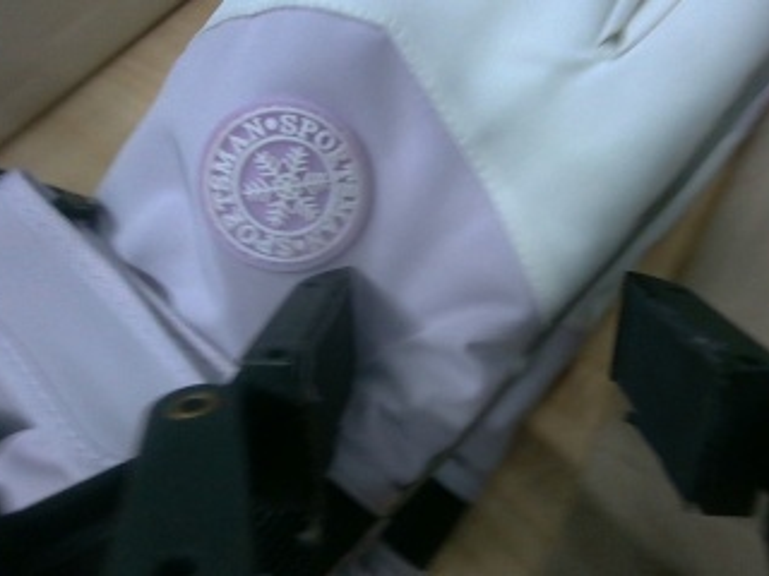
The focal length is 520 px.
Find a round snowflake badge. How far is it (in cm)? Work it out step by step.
Location: (284, 183)
Endpoints: (203, 184), (366, 184)
Span in the image = 366 - 203 = 163 px
Physical span: about 3.1 cm
Depth = focal length * physical span / span in the image = 520 * 3.1 / 163 = 9.9 cm
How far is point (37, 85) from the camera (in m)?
0.234
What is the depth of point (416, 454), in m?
0.092
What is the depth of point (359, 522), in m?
0.090
